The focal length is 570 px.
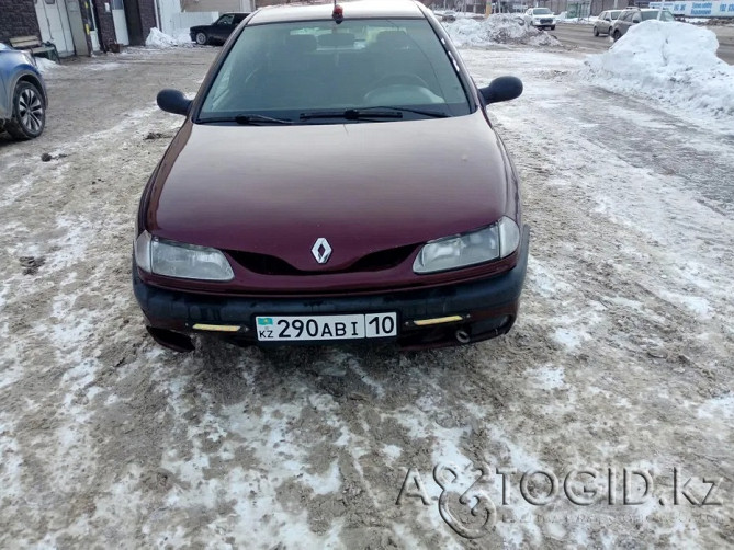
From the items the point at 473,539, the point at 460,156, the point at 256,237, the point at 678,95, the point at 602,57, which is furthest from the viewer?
the point at 602,57

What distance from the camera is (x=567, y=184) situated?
16.4 feet

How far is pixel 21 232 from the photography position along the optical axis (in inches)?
165

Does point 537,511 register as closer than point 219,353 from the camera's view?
Yes

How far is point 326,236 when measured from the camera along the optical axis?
7.06 ft

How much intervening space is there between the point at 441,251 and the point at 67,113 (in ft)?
27.1

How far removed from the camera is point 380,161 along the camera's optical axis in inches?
100

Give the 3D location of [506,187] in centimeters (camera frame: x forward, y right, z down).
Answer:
(242, 60, -37)

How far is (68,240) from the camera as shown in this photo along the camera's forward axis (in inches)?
160

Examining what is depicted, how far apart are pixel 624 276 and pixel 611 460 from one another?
160cm

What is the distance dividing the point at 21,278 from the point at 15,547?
2182 mm

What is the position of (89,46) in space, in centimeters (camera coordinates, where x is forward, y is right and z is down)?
(1756, -861, -709)

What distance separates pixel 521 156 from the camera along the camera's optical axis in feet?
19.4

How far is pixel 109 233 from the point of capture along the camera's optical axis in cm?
416

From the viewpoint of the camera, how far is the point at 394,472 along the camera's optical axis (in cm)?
209

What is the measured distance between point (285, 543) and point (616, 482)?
3.84ft

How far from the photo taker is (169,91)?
3486mm

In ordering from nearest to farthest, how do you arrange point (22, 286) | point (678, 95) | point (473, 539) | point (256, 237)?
1. point (473, 539)
2. point (256, 237)
3. point (22, 286)
4. point (678, 95)

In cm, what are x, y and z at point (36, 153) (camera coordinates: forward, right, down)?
(623, -363, -133)

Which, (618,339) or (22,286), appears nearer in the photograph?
(618,339)

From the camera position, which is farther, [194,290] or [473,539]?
[194,290]

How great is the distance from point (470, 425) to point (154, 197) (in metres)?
1.66

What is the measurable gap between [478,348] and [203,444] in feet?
4.47
